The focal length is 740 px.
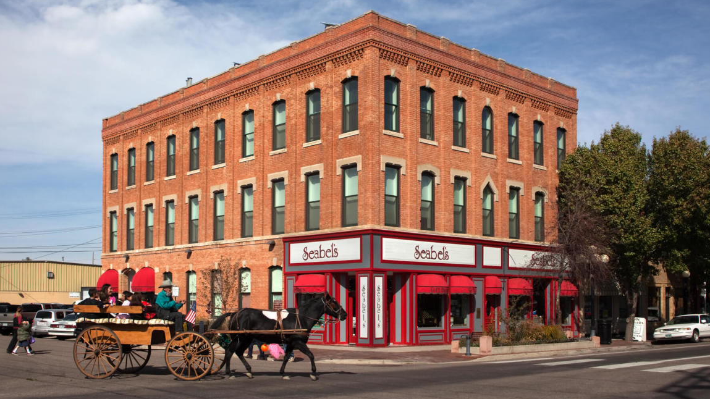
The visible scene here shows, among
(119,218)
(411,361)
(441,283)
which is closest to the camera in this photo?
(411,361)

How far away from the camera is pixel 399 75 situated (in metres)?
32.5

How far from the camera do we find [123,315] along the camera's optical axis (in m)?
17.7

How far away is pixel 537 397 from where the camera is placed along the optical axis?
14.4 m

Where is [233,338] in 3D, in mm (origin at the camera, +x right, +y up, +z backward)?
(-2912, -3350, -17830)

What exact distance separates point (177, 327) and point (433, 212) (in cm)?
1792

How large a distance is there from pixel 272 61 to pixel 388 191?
383 inches

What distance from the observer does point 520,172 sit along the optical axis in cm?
3849

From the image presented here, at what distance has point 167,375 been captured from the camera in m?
18.4

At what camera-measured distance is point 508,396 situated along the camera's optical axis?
14.5 meters

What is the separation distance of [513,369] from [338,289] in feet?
40.5

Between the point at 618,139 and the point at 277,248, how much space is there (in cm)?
1932

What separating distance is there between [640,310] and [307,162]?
2599 cm

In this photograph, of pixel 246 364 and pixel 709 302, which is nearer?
pixel 246 364

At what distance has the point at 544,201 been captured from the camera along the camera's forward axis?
40068 millimetres

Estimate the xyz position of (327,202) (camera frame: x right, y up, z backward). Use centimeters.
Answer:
(-121, -15, -3292)

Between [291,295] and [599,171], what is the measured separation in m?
17.5

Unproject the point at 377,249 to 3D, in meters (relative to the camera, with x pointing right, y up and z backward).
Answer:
(0.95, -2.06, -30.62)

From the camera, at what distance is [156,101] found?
4513cm

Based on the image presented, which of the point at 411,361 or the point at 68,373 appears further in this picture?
the point at 411,361

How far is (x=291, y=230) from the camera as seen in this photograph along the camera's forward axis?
3472 cm

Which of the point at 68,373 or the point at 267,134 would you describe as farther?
the point at 267,134

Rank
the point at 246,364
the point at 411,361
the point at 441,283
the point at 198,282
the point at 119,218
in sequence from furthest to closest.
1. the point at 119,218
2. the point at 198,282
3. the point at 441,283
4. the point at 411,361
5. the point at 246,364
